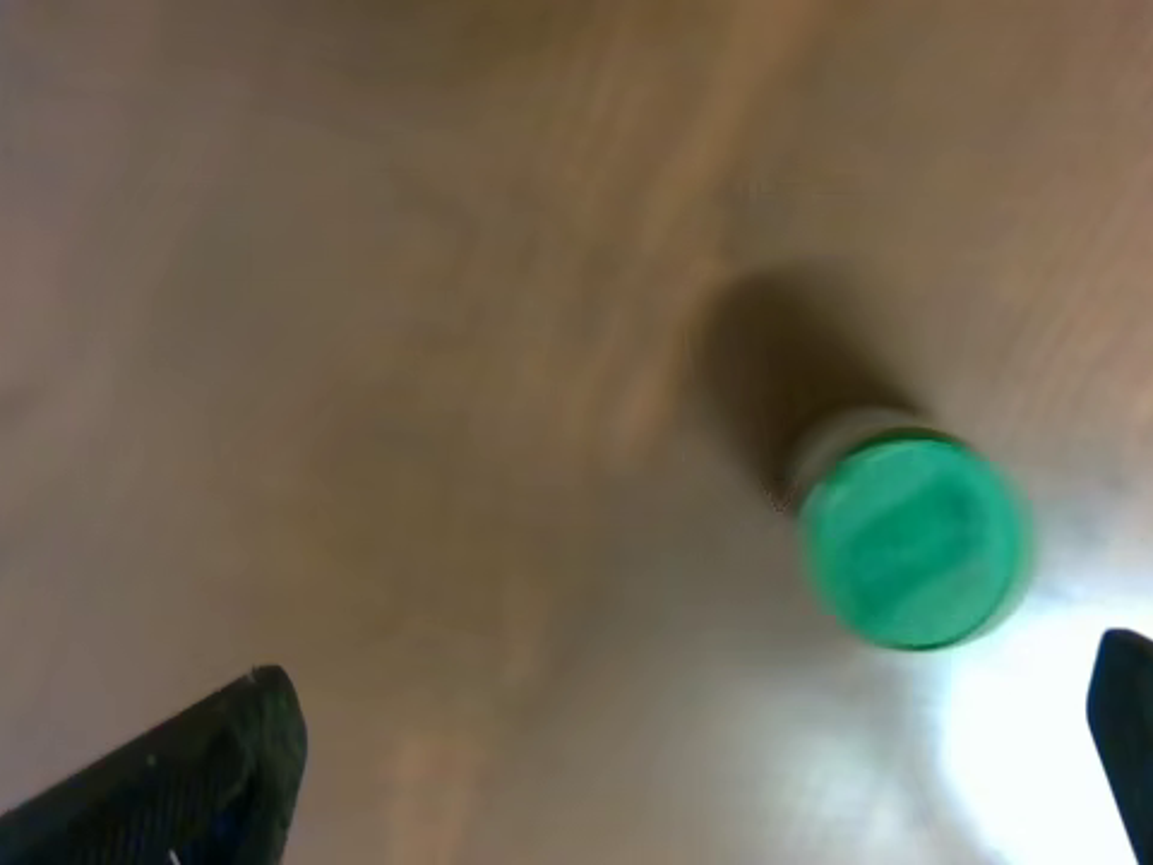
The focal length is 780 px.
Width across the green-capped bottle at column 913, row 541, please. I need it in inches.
Close to 2.7 inches.
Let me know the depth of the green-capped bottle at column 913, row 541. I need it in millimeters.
The camera is 237 millimeters from the green-capped bottle at column 913, row 541.
